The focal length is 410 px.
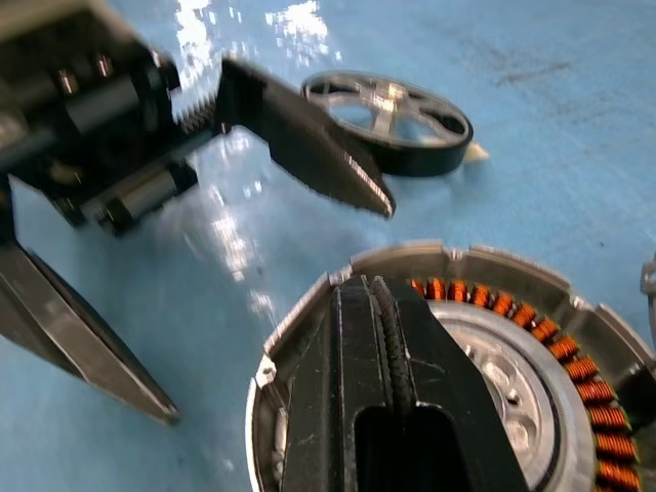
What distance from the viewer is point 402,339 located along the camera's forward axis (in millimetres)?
70

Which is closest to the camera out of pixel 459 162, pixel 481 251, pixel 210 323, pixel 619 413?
pixel 619 413

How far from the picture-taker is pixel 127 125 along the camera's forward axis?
13.1 centimetres

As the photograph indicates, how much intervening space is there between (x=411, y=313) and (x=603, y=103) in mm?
239

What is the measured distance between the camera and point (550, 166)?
0.654 ft

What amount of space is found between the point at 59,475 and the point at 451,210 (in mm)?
173

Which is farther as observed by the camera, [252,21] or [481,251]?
[252,21]

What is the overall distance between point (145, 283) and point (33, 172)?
0.199 ft

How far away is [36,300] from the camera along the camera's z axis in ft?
0.316

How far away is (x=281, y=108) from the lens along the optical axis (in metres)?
0.125

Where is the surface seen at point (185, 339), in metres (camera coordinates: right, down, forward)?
(-0.050, 0.033, 0.147)

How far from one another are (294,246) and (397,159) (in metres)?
0.056

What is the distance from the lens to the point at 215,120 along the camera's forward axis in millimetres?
147

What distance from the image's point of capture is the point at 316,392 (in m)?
0.062

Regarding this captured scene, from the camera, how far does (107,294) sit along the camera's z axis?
16.1cm

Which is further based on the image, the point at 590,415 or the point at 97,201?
the point at 97,201

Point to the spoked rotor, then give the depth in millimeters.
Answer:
(390, 119), 186 millimeters

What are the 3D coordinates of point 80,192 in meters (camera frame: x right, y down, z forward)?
(-0.078, -0.018, 0.128)
